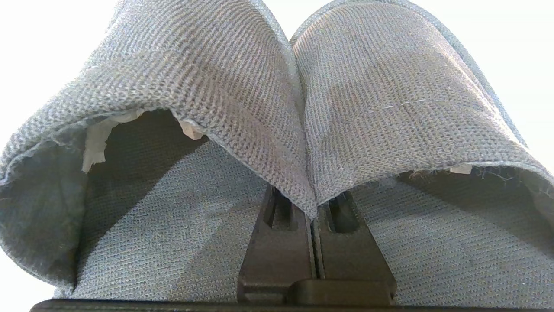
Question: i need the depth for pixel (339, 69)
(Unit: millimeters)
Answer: 136 millimeters

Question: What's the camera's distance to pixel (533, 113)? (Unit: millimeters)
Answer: 562 millimeters

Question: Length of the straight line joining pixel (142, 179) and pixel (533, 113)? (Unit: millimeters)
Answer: 728 millimeters

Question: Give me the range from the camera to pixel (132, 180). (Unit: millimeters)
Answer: 148 millimeters

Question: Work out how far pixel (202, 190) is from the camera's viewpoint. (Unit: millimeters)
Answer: 152 millimeters

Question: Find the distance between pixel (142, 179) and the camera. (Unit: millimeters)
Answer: 150 millimeters

